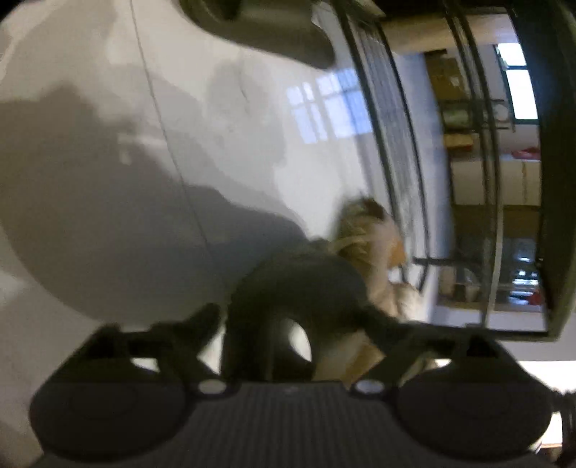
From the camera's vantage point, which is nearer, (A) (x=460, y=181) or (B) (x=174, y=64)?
(B) (x=174, y=64)

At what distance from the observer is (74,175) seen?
4.58 inches

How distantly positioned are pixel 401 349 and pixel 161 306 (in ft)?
0.507

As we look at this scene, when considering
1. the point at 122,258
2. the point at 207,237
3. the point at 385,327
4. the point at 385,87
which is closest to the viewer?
the point at 385,327

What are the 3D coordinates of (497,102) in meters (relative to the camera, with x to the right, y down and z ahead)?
(2.378, -1.633, 2.010)

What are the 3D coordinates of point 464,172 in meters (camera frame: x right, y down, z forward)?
(1.758, -0.724, 2.194)

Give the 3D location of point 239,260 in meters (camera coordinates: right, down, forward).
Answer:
(-0.042, 0.013, 0.225)

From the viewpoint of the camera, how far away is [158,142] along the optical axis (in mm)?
161

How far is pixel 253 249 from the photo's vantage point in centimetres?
23.8

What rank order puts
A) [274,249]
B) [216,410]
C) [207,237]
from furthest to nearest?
[274,249] > [207,237] > [216,410]

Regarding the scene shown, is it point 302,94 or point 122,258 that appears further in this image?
point 302,94

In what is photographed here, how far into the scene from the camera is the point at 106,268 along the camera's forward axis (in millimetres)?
137

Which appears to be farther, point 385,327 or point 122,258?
point 122,258

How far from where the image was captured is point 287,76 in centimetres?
26.7

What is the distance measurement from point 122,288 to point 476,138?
127.15 inches

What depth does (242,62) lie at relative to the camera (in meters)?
0.213

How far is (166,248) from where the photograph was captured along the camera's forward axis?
17.1 centimetres

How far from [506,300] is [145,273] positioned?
1.788 metres

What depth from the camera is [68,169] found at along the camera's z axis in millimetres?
113

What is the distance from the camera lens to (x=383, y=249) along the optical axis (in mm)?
327

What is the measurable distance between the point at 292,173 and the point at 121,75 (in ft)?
0.647

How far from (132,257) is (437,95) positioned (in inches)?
117.48

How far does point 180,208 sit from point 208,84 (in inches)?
4.32
